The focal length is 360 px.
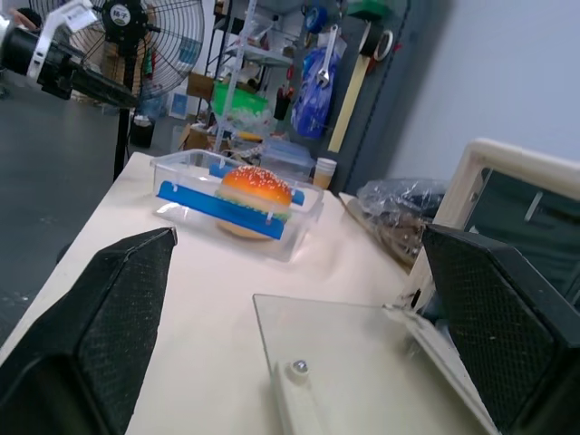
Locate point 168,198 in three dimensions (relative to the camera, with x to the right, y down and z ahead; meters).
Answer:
(-0.133, -0.021, 0.408)

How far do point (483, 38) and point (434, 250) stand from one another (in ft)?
2.961

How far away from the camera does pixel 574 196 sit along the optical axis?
0.696 feet

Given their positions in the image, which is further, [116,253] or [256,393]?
[256,393]

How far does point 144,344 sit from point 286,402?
0.524ft

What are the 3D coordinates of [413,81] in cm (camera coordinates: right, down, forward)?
(33.6, -35.2, 92.9)

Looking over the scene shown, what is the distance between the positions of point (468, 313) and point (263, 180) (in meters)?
0.368

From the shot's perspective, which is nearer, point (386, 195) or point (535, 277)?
point (535, 277)

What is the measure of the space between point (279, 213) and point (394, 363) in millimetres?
189

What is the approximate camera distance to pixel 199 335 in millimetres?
282

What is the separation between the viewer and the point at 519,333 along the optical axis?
63 millimetres

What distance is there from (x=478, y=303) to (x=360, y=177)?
37.48 inches

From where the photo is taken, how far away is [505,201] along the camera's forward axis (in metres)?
0.287

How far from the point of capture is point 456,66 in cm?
84.4

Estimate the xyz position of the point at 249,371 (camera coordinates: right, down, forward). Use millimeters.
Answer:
(-26, 113, 259)

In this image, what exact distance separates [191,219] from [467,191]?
12.54 inches

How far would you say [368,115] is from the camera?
0.935m

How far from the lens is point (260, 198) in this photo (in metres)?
0.400

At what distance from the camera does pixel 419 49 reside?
0.897m

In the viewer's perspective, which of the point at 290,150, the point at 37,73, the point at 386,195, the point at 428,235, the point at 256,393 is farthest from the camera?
the point at 290,150

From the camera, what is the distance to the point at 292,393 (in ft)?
0.715

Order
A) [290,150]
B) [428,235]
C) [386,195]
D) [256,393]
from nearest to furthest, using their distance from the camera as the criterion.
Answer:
[428,235] < [256,393] < [386,195] < [290,150]
